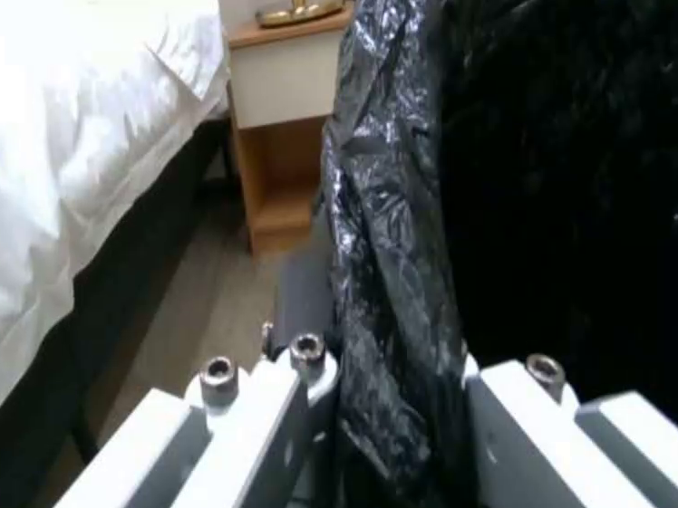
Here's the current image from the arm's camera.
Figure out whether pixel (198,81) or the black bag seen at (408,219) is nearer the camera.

black bag seen at (408,219)

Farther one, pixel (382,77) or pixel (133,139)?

pixel (133,139)

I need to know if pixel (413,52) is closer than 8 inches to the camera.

yes

